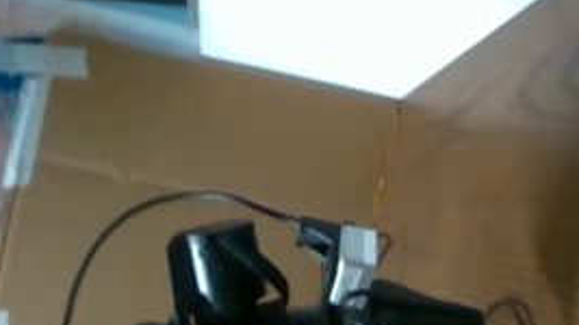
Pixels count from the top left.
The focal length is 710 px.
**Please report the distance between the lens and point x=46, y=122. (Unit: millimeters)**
Approx. 1155 mm.

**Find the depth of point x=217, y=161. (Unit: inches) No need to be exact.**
Approx. 46 in.

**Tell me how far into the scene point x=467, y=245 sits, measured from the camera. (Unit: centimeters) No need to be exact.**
Approx. 75 cm.

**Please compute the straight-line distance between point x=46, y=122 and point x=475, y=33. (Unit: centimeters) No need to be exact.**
Approx. 71 cm.

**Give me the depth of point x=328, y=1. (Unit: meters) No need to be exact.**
Approx. 0.84 m.

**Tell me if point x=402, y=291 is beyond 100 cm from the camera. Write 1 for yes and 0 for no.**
0

